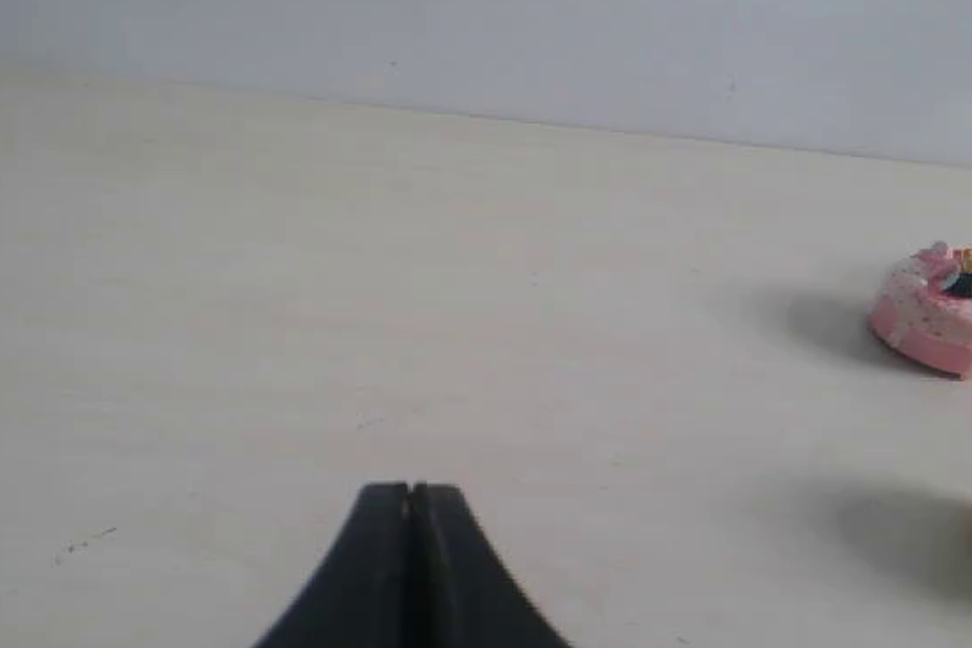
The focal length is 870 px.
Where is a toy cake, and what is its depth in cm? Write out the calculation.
Pixel: (927, 309)
Edges: (922, 249), (922, 366)
Size in the image = 366 - 249 = 117 px
Actual size ≈ 5.6 cm
Distance = focal length × actual size / size in the image = 870 × 5.6 / 117 = 41.6 cm
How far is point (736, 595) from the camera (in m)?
0.296
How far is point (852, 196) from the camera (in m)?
0.571
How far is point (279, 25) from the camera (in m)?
0.607
